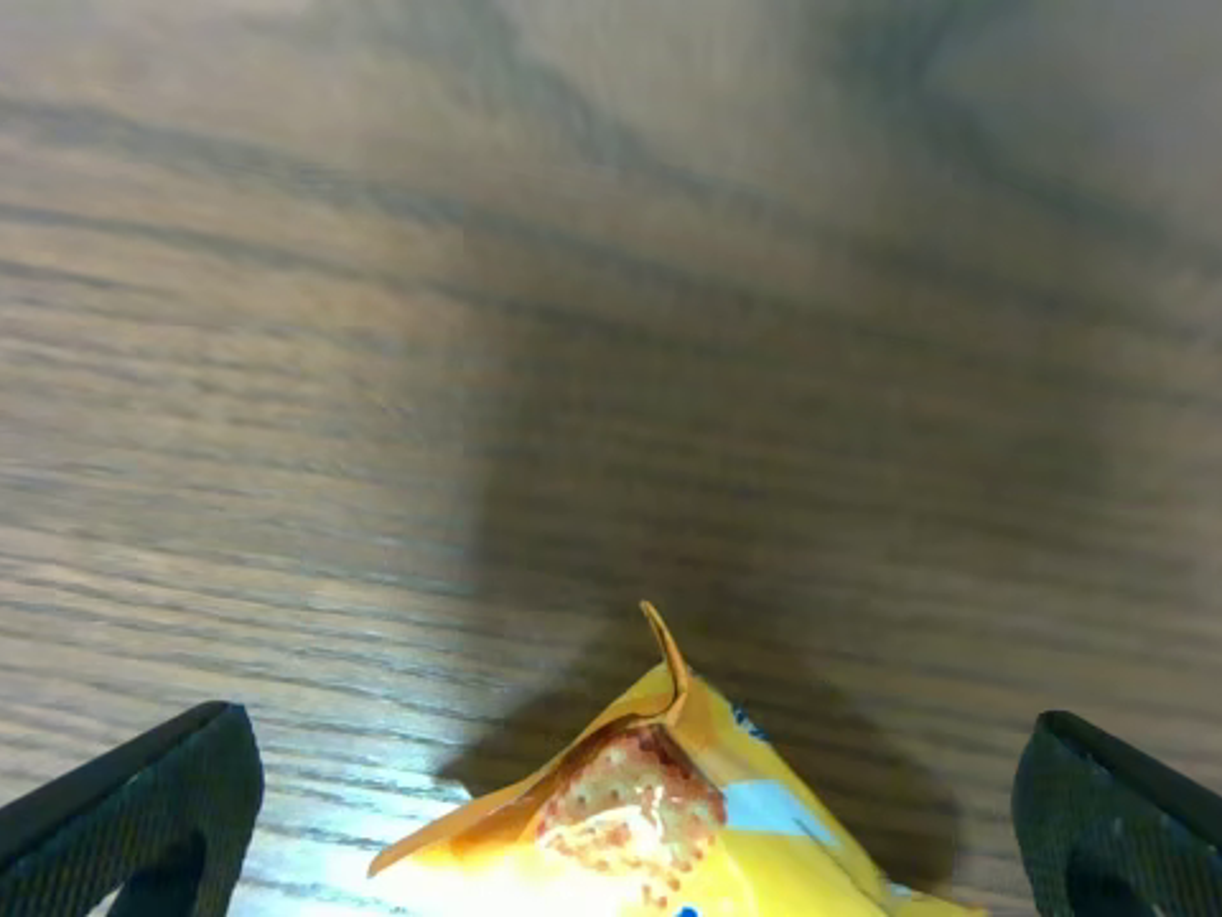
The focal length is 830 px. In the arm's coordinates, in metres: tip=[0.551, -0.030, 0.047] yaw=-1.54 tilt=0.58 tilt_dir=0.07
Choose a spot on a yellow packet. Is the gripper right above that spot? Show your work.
Yellow packet: at (668, 826)
Going straight down, the gripper lands at: (631, 707)
Gap right in the image ≈ 0.006 m
Gap up in the image ≈ -0.015 m
Image right, in the arm's axes = (cos(yaw), sin(yaw)) = (cos(-1.54), sin(-1.54)) = (0.031, -1.000)
Image up, in the arm's axes = (-sin(yaw), cos(yaw)) = (1.000, 0.031)
Move = gap right × image right + gap up × image up = 0.006 × (0.031, -1.000) + (-0.015) × (1.000, 0.031) = (-0.015, -0.006) m
Target = tip + move = (0.551, -0.030) + (-0.015, -0.006) = (0.536, -0.036) m
Distance to move = √((-0.015)² + (-0.006)²) = 0.016 m
Lined up (within 0.02 m)? 0.016 < 0.02, so yes
